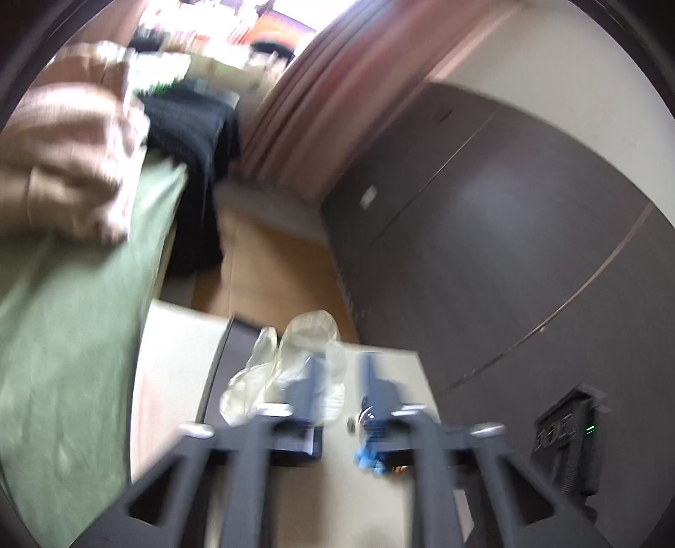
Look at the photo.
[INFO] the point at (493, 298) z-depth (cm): 68.7
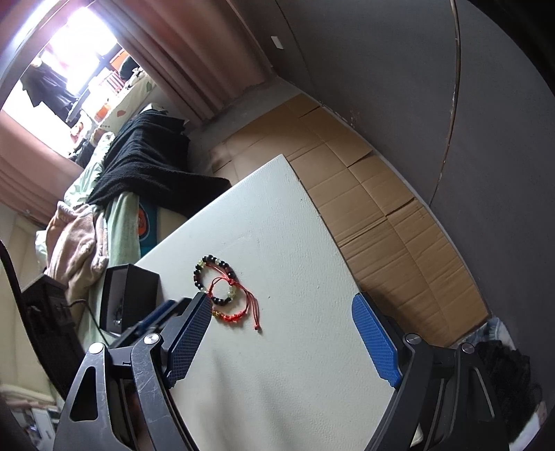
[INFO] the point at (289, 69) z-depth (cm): 95.1
